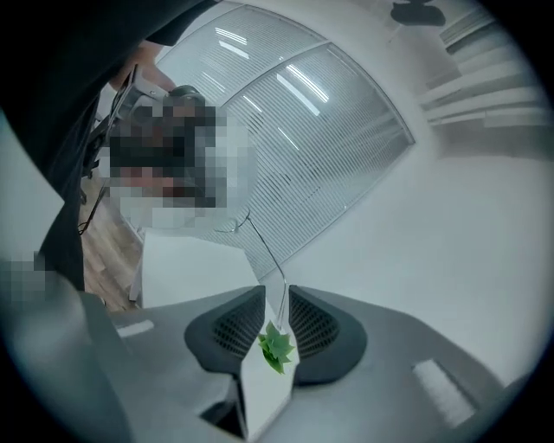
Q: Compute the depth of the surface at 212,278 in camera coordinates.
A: It's about 51 centimetres away.
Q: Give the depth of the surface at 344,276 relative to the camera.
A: Maybe 63 centimetres.
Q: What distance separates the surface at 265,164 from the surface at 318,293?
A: About 71 centimetres.
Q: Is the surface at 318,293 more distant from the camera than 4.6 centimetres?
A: yes
